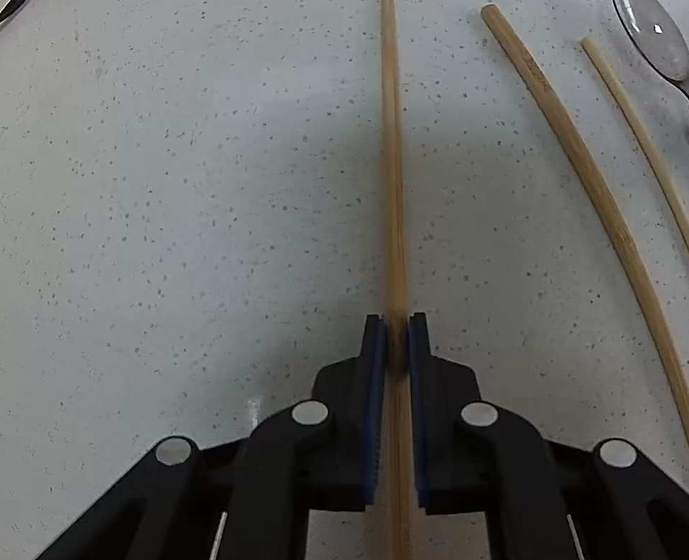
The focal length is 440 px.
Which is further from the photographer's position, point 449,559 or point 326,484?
point 449,559

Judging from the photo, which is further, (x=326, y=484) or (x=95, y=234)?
(x=95, y=234)

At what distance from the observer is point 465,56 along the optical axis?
14.1cm

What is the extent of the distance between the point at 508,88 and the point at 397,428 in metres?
0.123

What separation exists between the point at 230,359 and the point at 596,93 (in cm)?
16.5

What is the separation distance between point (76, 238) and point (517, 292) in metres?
0.158

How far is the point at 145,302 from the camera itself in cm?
14.0

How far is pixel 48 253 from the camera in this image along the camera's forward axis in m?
0.143

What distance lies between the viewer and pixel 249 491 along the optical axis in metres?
0.063

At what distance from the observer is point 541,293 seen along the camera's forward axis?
0.437ft

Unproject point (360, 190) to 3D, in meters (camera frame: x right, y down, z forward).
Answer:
(0.005, -0.029, 0.139)

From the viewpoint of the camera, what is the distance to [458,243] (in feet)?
0.446

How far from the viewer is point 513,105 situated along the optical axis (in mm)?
139

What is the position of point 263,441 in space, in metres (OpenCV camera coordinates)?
(-0.015, 0.029, 0.074)

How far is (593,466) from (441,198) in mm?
96

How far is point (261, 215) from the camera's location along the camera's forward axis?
140 mm

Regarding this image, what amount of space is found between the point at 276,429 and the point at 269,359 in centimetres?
6.0

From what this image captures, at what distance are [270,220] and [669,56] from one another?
16.6cm

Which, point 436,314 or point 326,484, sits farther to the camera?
point 436,314

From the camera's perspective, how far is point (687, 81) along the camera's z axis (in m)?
0.120

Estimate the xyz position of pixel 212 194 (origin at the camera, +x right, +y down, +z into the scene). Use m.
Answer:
(-0.045, -0.028, 0.141)
